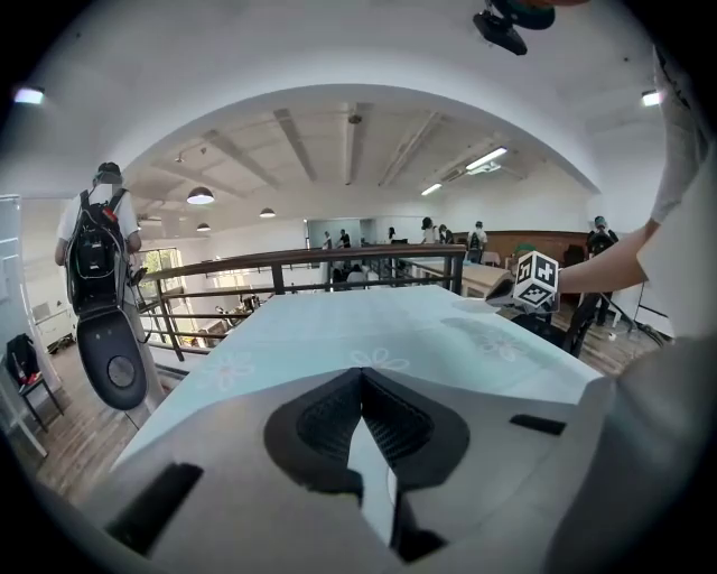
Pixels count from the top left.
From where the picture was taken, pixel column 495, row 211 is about 149 in away.
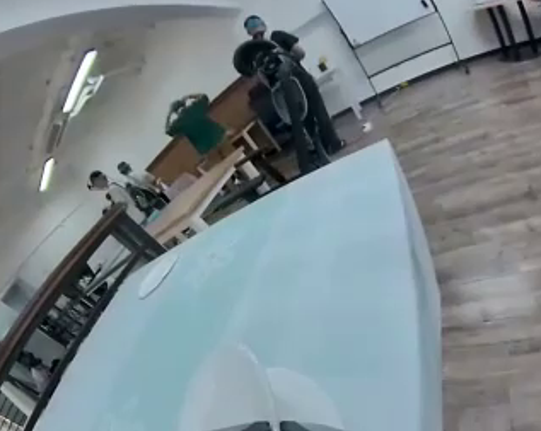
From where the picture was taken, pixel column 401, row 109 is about 114 in away.
